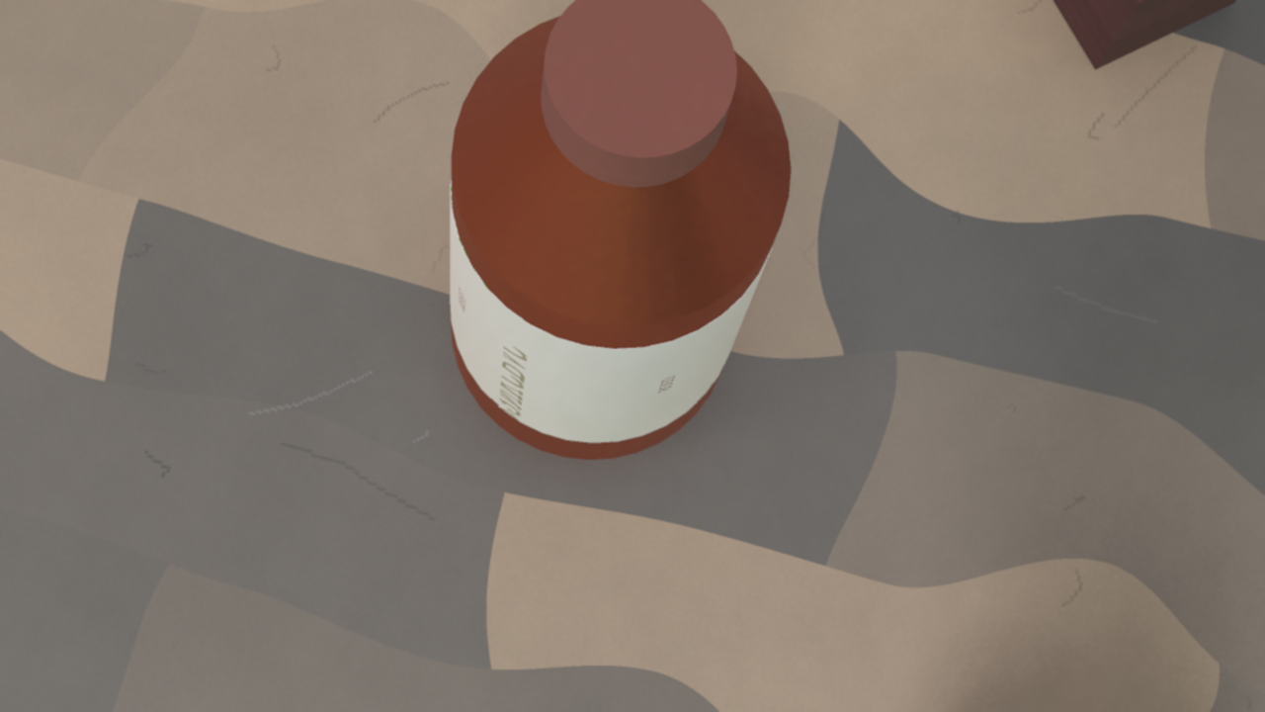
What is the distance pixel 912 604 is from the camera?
0.49 m

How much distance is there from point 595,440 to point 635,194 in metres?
0.10

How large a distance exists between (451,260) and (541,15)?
0.294ft

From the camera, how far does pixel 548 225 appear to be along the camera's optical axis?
0.39 m

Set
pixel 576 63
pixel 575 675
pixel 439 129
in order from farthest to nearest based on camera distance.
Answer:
1. pixel 439 129
2. pixel 575 675
3. pixel 576 63

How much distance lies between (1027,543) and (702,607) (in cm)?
6.9

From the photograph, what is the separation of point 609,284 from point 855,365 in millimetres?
119

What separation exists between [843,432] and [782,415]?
0.01 meters

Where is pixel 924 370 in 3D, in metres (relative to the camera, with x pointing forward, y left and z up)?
(0.501, -0.062, -0.003)

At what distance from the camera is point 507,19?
0.52 m

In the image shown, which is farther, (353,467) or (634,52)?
(353,467)

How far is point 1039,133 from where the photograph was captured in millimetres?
518

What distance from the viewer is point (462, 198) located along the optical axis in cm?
40.2

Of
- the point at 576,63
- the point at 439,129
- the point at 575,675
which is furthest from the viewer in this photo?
the point at 439,129

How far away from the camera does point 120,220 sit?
49.7cm

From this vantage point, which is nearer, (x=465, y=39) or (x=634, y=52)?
(x=634, y=52)

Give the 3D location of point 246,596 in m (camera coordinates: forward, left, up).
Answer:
(0.477, 0.078, -0.048)

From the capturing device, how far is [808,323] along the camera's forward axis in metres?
0.50

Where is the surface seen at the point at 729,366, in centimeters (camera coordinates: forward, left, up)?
(49.8, -2.0, -0.2)

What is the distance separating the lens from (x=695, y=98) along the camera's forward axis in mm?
367

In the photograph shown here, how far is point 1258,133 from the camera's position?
1.713ft

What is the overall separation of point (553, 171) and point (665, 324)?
0.04 m
